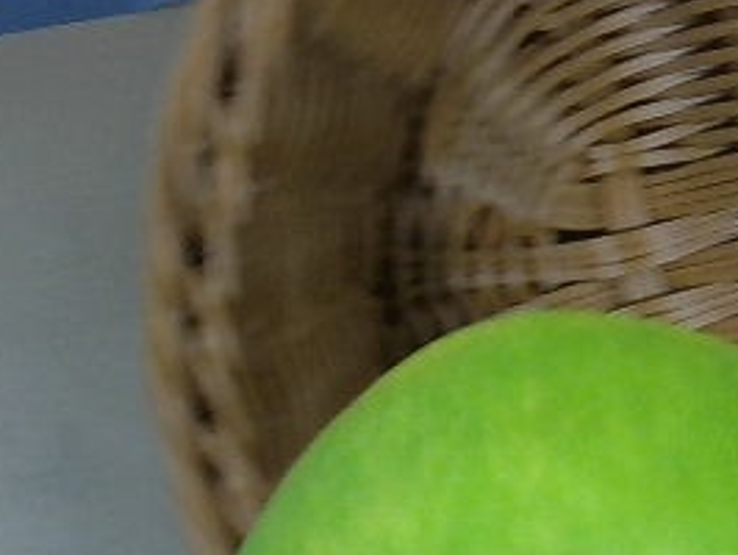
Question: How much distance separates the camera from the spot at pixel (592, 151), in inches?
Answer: About 10.6in

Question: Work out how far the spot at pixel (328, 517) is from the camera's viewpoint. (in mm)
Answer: About 131mm

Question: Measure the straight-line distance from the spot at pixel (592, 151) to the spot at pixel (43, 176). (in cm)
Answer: About 11.8cm

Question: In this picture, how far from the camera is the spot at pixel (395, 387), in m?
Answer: About 0.141m

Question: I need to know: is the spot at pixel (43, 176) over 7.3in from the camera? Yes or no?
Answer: Yes

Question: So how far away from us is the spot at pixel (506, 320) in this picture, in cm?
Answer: About 14.7cm

